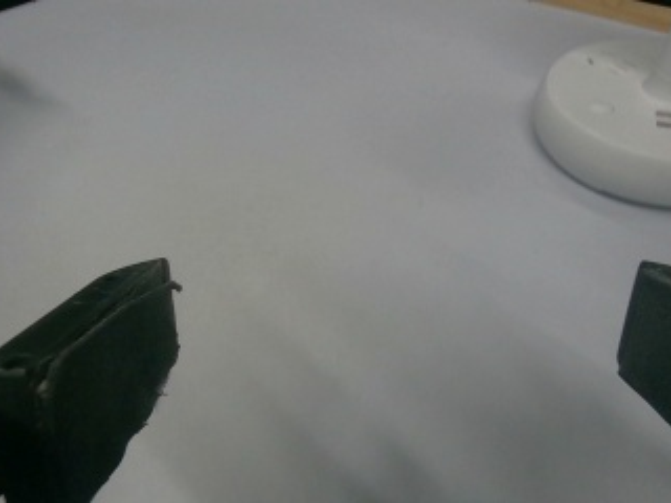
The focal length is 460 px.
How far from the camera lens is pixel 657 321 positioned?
7.8 centimetres

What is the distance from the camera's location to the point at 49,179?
26.4cm

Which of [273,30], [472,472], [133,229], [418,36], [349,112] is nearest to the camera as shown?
[472,472]

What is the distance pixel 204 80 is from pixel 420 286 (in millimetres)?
228

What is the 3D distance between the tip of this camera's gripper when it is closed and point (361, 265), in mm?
90

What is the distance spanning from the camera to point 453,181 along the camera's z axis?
0.758 feet

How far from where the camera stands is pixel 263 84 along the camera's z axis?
12.27 inches

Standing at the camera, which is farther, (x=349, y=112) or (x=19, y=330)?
(x=349, y=112)

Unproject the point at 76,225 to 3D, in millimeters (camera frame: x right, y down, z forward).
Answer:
(-133, -14, 237)

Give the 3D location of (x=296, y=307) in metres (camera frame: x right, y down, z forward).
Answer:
(-0.016, 0.023, 0.191)

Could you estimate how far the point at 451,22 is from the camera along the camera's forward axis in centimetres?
34.9

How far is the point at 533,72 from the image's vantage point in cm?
29.2

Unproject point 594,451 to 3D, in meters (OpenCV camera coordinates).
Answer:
(0.083, 0.064, 0.143)

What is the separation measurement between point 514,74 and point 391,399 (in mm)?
234

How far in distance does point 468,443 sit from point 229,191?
16.7cm

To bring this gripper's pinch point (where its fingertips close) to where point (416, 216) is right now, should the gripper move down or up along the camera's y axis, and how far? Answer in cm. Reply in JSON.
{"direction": "up", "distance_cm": 2.3}

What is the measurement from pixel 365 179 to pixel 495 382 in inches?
4.80

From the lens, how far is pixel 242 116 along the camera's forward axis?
288 mm

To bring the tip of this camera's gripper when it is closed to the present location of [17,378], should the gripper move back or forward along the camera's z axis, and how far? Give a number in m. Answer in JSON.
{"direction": "back", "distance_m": 0.060}

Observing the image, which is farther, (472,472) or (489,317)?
(489,317)

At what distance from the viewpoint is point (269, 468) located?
15.0 cm

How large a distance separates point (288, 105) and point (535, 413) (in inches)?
8.91

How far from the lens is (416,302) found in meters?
0.186

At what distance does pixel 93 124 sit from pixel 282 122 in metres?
0.125

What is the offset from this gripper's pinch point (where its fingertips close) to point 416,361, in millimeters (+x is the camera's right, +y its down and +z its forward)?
(18, 35, 57)

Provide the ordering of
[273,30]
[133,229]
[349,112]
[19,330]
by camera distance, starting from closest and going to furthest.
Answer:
[19,330], [133,229], [349,112], [273,30]

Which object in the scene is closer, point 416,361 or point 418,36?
point 416,361
